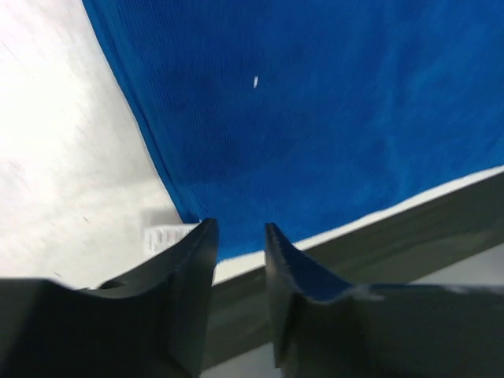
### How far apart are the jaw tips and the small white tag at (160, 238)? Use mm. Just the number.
73

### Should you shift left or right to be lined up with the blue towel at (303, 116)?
right

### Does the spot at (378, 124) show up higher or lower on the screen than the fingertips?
higher

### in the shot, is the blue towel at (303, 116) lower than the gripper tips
no

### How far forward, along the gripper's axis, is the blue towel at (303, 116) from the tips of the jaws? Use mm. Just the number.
59

